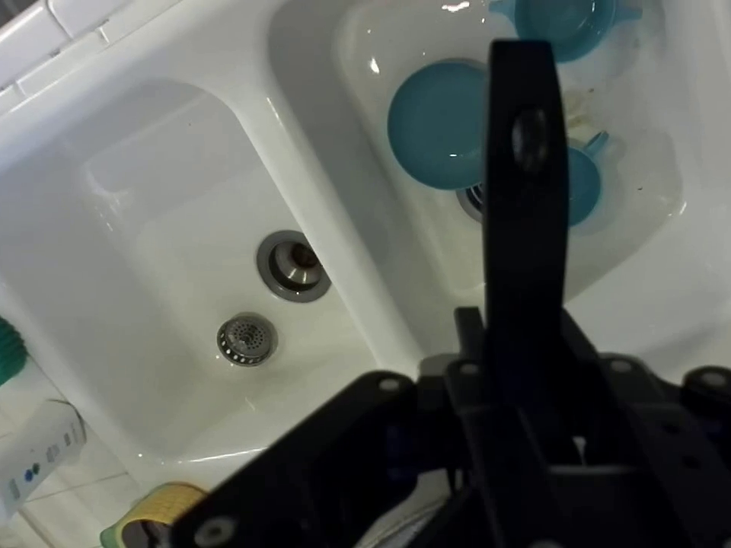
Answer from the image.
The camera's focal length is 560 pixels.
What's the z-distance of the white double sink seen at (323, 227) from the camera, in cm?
58.2 centimetres
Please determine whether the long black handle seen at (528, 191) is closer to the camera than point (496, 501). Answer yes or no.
No
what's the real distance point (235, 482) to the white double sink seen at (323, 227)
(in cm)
49.5 centimetres
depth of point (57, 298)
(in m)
0.749 metres
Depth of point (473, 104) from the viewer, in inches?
25.1 inches
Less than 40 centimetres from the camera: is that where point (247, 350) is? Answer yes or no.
No
